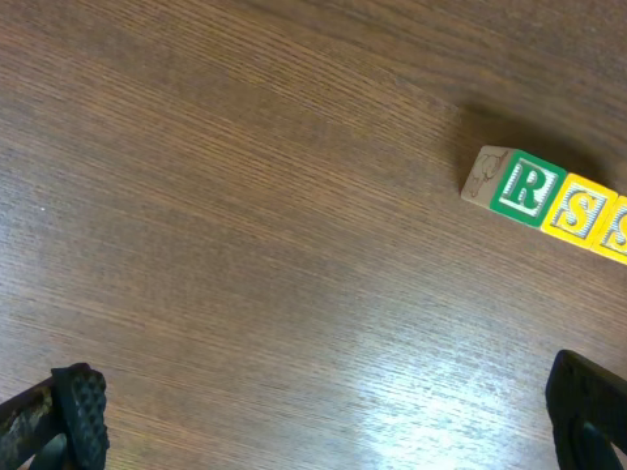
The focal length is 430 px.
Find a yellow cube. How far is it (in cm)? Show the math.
Pixel: (583, 203)
Endpoints: (565, 240), (593, 183)
Size in pixels = sqrt((593 - 565)**2 + (240 - 183)**2) = 64 px
Actual size ~ 3.0 cm
Distance from the camera = focal length * actual size / size in pixels = 430 * 3.0 / 64 = 20.2 cm
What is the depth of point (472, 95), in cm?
21.6
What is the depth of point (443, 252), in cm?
23.6
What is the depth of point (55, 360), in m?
0.228
